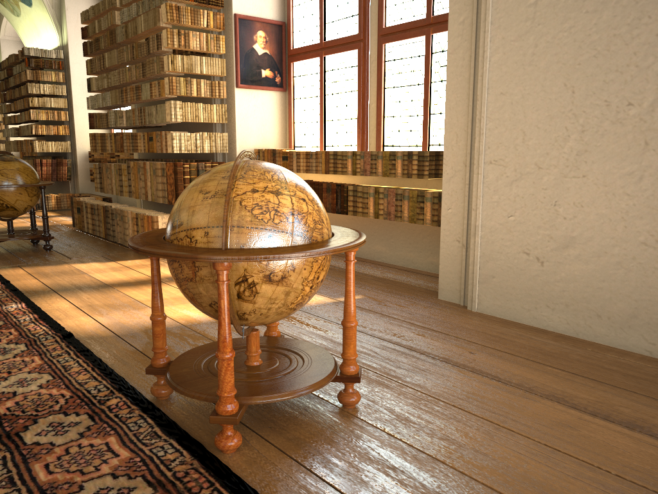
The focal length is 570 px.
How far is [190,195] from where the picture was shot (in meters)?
2.86

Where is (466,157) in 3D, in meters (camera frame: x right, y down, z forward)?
(1.25, -0.92, 5.19)

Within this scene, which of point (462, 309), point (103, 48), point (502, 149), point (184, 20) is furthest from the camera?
point (103, 48)

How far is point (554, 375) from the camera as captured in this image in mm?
3704

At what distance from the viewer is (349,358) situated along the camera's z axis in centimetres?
317

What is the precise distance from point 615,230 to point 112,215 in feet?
23.9

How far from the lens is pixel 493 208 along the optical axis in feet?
16.1

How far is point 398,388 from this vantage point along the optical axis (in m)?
3.52

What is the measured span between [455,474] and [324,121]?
6.24 meters

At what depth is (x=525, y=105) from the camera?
458cm

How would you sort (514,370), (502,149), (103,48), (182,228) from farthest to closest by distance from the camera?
(103,48) > (502,149) > (514,370) > (182,228)

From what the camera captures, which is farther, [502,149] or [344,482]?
[502,149]

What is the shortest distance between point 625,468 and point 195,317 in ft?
11.6

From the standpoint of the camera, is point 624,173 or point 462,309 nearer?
point 624,173

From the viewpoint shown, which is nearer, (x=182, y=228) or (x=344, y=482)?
(x=344, y=482)

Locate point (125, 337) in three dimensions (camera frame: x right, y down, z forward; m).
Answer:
(-1.60, 0.62, 4.47)

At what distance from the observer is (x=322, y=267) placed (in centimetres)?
298

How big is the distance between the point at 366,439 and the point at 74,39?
46.5 ft

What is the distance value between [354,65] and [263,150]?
1762mm

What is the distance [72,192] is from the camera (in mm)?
14762

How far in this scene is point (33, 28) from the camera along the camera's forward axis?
15.1 m

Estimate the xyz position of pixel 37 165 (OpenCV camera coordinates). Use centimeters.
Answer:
(-704, -224, 1377)

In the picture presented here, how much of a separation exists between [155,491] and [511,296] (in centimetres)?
345
